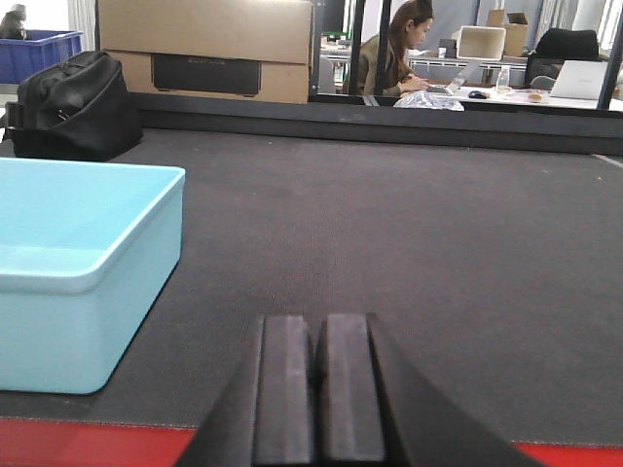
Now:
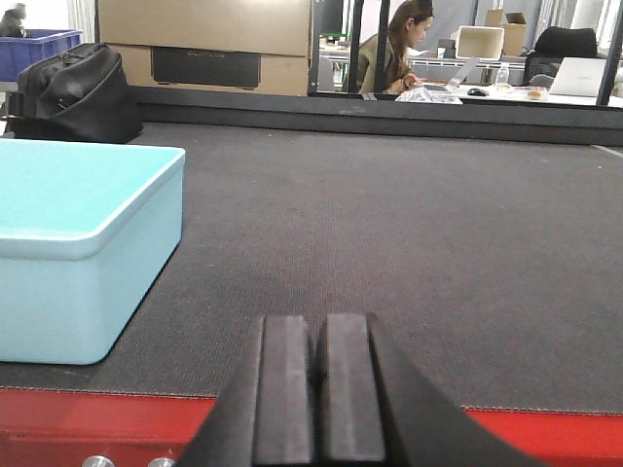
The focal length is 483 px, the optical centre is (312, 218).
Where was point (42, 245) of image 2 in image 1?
[42, 280]
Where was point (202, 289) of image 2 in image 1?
[202, 311]
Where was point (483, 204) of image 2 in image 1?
[482, 218]
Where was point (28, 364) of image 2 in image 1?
[28, 393]
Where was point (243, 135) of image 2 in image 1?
[244, 143]
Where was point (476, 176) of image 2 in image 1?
[476, 188]
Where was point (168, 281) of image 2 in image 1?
[168, 303]
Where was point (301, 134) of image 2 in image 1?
[301, 142]
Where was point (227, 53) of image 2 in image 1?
[227, 61]
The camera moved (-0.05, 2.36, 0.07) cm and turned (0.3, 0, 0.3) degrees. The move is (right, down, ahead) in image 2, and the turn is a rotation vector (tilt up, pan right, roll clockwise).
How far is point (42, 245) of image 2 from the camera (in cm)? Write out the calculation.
Match in image 1: (42, 280)
Lens distortion: small
Corrected for the turn = (42, 280) rotated by (-0.3, 0, -0.3) degrees = (42, 284)
Parallax in y = 284 - 245 = 39 px
Pixels from centre = 284 - 218 = 66 px
Depth = (focal length · move down - pixels from centre · move ahead) / parallax = (483 · 2.36 - 66 · 0.07) / 39 = (1139.88 - 4.62) / 39 = 1135.26 / 39 = 29.1 cm
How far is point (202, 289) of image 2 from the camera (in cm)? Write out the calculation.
Match in image 1: (202, 311)
Lens distortion: small
Corrected for the turn = (202, 311) rotated by (-0.3, 0, -0.3) degrees = (202, 314)
Parallax in y = 314 - 289 = 25 px
Pixels from centre = 314 - 218 = 96 px
Depth = (focal length · move down - pixels from centre · move ahead) / parallax = (483 · 2.36 - 96 · 0.07) / 25 = (1139.88 - 6.72) / 25 = 1133.16 / 25 = 45.3 cm
